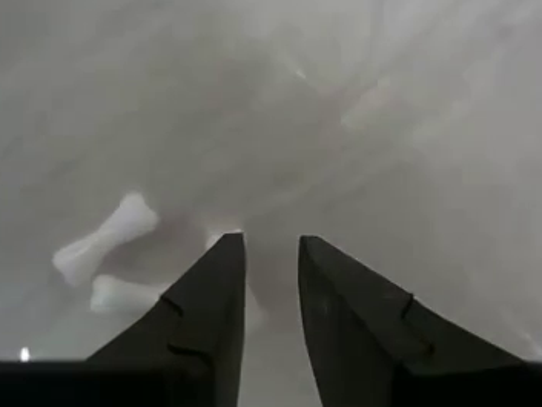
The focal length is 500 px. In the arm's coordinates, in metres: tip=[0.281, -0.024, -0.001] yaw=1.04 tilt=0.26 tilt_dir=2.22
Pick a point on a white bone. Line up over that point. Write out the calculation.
White bone: at (132, 221)
Spot straight below the gripper: (268, 249)
Offset right in the image ≈ -0.031 m
Offset up in the image ≈ 0.007 m
Image right, in the arm's axes = (cos(yaw), sin(yaw)) = (cos(1.04), sin(1.04)) = (0.506, 0.862)
Image up, in the arm's axes = (-sin(yaw), cos(yaw)) = (-0.862, 0.506)
Move = offset right × image right + offset up × image up = -0.031 × (0.506, 0.862) + 0.007 × (-0.862, 0.506) = (-0.022, -0.023) m
Target = tip + move = (0.281, -0.024) + (-0.022, -0.023) = (0.259, -0.047) m
Distance to move = √((-0.022)² + (-0.023)²) = 0.032 m
Lined up before moving (within 0.02 m)? 0.032 ≥ 0.02, so no
